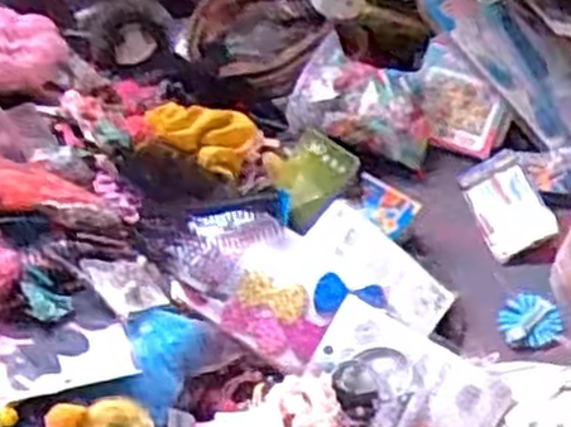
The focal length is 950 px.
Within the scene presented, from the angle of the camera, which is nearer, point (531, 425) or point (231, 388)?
point (531, 425)

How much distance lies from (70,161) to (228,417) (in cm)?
26.6

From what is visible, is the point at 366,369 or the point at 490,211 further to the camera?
the point at 490,211

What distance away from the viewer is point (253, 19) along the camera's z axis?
1019 mm

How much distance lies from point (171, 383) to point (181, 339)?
0.035 meters

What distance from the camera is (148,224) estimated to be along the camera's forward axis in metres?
0.783

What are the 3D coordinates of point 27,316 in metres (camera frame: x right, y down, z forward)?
(-0.190, 0.075, 0.689)

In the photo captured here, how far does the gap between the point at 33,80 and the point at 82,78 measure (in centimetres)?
9.2

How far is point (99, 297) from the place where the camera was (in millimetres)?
707

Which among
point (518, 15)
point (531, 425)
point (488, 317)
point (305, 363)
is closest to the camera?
point (531, 425)

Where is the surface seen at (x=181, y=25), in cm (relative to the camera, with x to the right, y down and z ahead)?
(-11.0, -19.8, 101.1)

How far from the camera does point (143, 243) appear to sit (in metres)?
0.773

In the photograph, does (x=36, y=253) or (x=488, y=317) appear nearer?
(x=36, y=253)

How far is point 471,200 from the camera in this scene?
87.2cm

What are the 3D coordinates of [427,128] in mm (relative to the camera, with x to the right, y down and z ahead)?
(133, -80, 907)

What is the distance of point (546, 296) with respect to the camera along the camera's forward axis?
0.798m

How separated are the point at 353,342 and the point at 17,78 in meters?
0.430

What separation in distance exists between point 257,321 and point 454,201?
0.801 feet

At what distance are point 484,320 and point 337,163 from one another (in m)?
0.181

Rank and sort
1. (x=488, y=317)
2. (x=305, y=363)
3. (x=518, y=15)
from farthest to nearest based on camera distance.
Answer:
(x=518, y=15), (x=488, y=317), (x=305, y=363)

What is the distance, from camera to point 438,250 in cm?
83.3

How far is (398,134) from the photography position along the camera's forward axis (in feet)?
2.965

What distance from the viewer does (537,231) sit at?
0.829 metres
